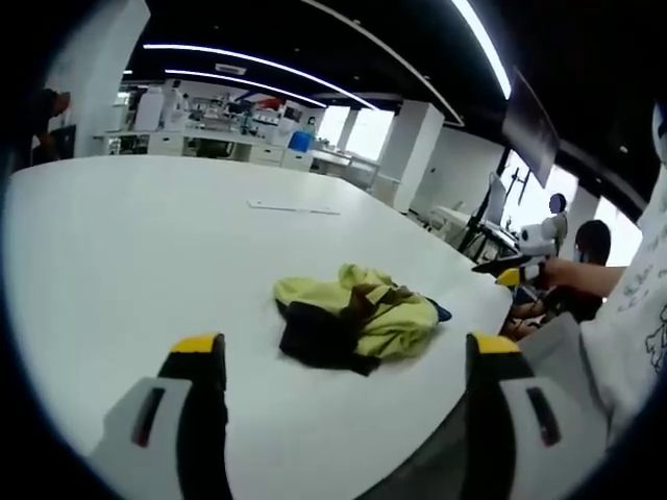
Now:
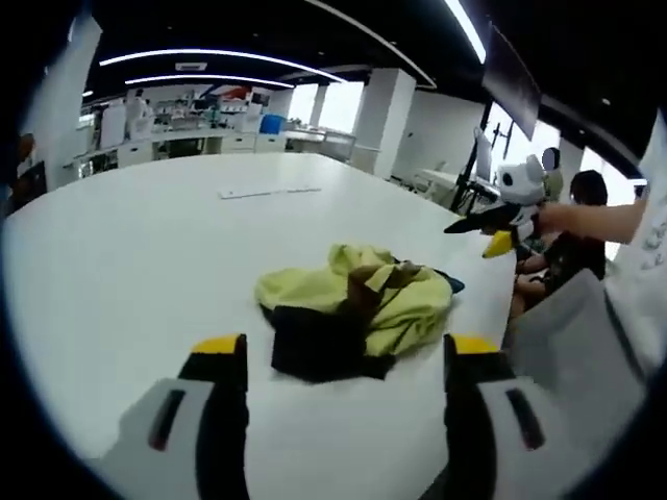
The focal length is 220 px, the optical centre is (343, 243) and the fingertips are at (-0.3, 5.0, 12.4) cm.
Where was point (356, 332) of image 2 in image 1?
[351, 333]
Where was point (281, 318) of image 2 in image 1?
[294, 312]
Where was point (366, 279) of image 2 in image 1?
[366, 293]
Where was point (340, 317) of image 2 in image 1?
[340, 320]
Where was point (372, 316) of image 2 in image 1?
[366, 323]
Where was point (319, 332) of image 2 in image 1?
[323, 327]
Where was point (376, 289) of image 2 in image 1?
[373, 301]
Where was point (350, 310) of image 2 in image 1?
[350, 316]
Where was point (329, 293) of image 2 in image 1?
[335, 300]
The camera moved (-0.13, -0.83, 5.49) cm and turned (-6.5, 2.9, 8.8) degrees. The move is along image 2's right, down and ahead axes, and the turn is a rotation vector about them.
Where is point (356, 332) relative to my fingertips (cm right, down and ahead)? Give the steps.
In image 1: (351, 333)
Lens distortion: small
Corrected for the turn = (351, 333) rotated by (6.5, -2.9, -8.8) degrees = (351, 304)
Shift in y = 304 - 332 = -28 px
Pixels from centre = 304 - 243 = 61 px
Depth = (focal length × move down - pixels from centre × move ahead) / shift = (220 × (-0.83) - 61 × 5.49) / (-28) = (-182.6 - 334.89) / (-28) = -517.49 / (-28) = 18.5 cm
Right of the camera ≈ 1.2 cm
Down from the camera ≈ 7.9 cm
From the fingertips = (right, down, depth) - fingertips = (1.2, 7.9, 18.5) - (-0.3, 5.0, 12.4) = (1.5, 2.9, 6.1) cm
Would the fingertips close on that exact spot? no
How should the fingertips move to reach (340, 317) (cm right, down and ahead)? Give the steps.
In image 1: (340, 320)
Lens distortion: small
Corrected for the turn = (340, 320) rotated by (6.5, -2.9, -8.8) degrees = (339, 293)
Shift in y = 293 - 317 = -24 px
Pixels from centre = 293 - 243 = 50 px
Depth = (focal length × move down - pixels from centre × move ahead) / shift = (220 × (-0.83) - 50 × 5.49) / (-24) = (-182.6 - 274.5) / (-24) = -457.1 / (-24) = 19.0 cm
Right of the camera ≈ -0.3 cm
Down from the camera ≈ 6.6 cm
From the fingertips = (right, down, depth) - fingertips = (-0.3, 6.6, 19.0) - (-0.3, 5.0, 12.4) = (0.0, 1.6, 6.6) cm
Would the fingertips close on that exact spot? no
